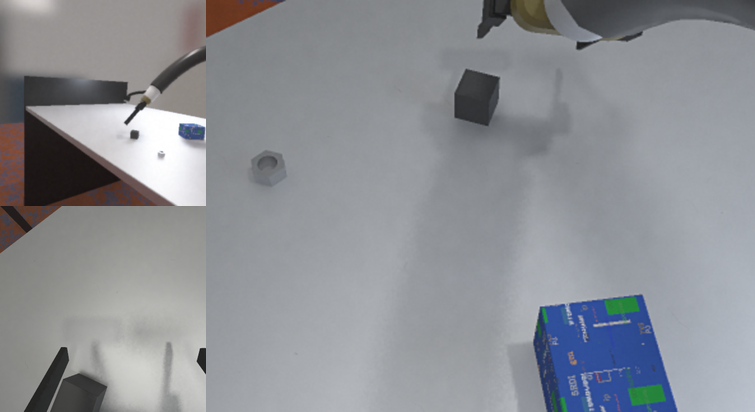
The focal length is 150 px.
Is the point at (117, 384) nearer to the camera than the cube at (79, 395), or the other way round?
The cube at (79, 395)

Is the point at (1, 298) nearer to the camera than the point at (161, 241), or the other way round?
The point at (161, 241)

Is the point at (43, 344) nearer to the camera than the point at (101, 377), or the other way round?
The point at (101, 377)

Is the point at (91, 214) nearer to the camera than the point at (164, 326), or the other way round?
The point at (164, 326)

